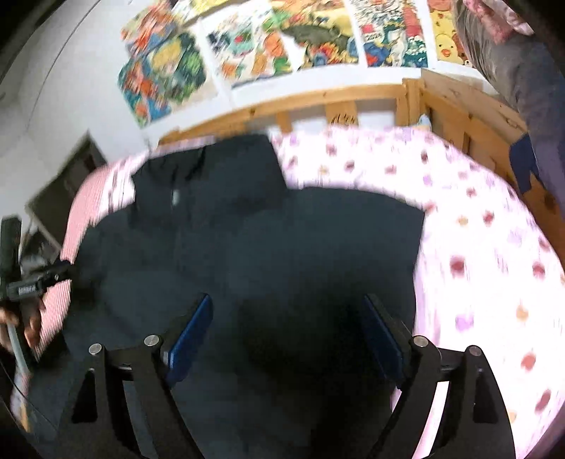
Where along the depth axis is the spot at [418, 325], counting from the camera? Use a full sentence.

Looking through the camera, the spot at [418, 325] is about 6.1 inches away.

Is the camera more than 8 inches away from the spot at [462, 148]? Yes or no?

Yes.

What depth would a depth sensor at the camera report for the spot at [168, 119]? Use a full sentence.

The range from the camera to the spot at [168, 119] is 32.4 inches.

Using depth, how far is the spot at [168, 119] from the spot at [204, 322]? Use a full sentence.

distance from the spot at [168, 119] to the spot at [204, 322] is roughly 42.4 inches

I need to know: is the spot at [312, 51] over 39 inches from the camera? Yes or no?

No.

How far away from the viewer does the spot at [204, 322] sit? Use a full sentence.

Measured from the camera, the spot at [204, 322] is 3.7 inches away.

